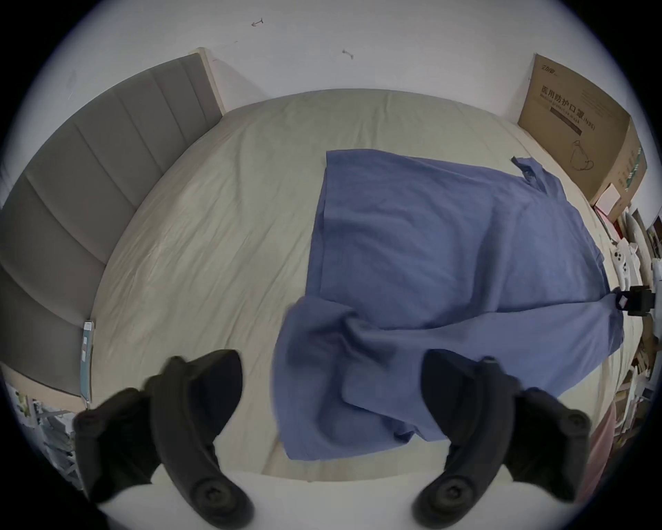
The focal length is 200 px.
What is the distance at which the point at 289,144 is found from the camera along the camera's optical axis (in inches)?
13.07

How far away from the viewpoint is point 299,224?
0.22 m

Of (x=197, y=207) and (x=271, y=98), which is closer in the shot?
(x=197, y=207)

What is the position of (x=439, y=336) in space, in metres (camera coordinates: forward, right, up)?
(0.138, 0.088, -0.057)

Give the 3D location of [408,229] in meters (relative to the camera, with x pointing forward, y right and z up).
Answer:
(0.207, 0.086, 0.041)

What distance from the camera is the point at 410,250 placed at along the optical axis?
0.637 ft

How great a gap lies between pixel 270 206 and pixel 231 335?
16.6 centimetres

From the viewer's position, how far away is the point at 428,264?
0.18 metres

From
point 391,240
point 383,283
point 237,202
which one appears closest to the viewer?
point 383,283

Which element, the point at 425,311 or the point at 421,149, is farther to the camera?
the point at 421,149

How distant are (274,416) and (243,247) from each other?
179 mm

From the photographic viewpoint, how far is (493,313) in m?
0.14

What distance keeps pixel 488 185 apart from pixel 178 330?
1.606 feet

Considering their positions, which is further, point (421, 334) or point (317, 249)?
point (317, 249)

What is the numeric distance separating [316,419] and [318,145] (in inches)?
15.54

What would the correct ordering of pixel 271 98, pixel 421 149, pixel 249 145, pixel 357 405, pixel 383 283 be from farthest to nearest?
pixel 271 98
pixel 249 145
pixel 421 149
pixel 383 283
pixel 357 405

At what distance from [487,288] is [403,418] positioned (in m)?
0.15

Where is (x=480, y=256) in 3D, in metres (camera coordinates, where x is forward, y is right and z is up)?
(0.183, 0.171, 0.011)

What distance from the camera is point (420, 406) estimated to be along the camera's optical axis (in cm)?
11.7

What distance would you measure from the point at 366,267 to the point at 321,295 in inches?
2.01

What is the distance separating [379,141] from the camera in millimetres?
312

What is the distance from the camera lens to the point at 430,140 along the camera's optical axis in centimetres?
31.5

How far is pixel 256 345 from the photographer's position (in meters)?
0.16
